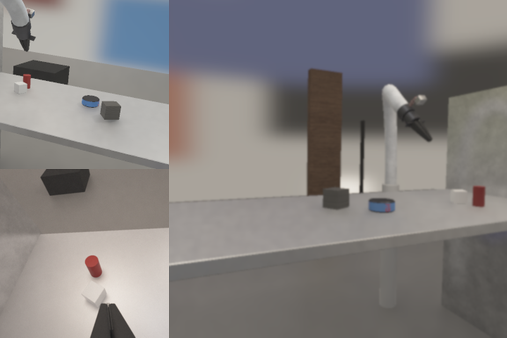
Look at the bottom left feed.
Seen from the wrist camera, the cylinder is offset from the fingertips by 0.025 meters to the left.
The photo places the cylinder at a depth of 0.369 meters.
